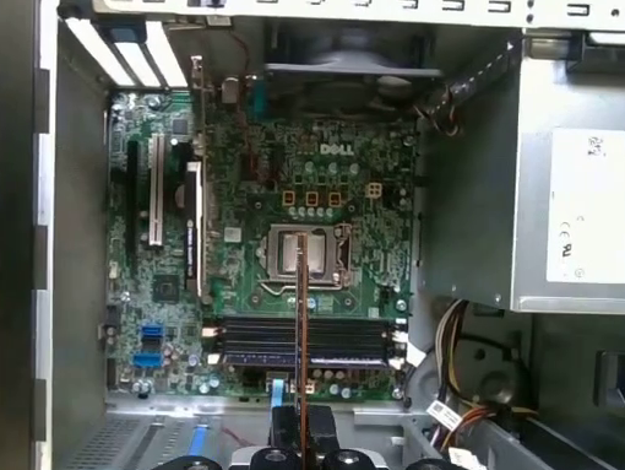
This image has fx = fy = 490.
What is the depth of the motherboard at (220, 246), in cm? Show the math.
Physical size ≈ 24.4 cm
Edge pixels: (109, 241), (411, 255)
Apparent size = √((411 - 109)² + (255 - 241)²) = 302 px
Distance = focal length · physical size / apparent size = 490 · 24.4 / 302 = 39.6 cm
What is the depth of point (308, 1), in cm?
22.8
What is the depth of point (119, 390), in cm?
39.6
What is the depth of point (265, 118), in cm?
38.5
